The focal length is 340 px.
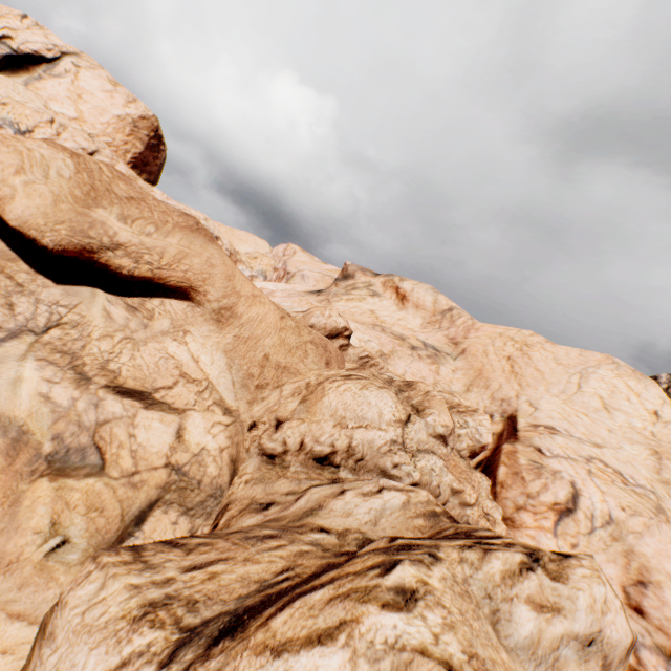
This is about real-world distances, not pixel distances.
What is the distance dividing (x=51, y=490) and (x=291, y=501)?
16.7ft

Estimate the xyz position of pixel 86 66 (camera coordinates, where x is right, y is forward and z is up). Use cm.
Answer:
(-4620, 6225, 4990)

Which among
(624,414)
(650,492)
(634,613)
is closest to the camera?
(634,613)

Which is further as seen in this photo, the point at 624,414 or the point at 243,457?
the point at 624,414

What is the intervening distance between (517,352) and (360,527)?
66.8ft

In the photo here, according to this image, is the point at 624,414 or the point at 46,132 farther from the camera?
the point at 46,132

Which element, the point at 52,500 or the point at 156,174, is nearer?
the point at 52,500

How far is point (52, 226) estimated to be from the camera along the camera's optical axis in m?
9.24

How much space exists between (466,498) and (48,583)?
10.1m

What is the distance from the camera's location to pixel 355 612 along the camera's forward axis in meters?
3.12

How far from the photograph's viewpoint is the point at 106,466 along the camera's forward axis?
757 cm

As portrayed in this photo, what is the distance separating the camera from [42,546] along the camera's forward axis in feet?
21.9

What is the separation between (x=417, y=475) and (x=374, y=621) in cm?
689

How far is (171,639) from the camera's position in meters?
3.79

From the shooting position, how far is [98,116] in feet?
197

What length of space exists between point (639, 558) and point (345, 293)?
88.4ft

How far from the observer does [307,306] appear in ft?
76.0

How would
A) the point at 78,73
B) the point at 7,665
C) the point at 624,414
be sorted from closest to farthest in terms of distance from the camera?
the point at 7,665 → the point at 624,414 → the point at 78,73

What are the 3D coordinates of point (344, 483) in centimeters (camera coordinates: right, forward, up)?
(21, 794, -351)

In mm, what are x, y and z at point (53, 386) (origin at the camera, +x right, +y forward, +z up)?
(-6503, 7750, -1175)

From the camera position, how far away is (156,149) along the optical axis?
69.2 m

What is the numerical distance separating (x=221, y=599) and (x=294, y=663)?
1.93 metres

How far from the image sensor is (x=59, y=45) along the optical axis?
60188mm
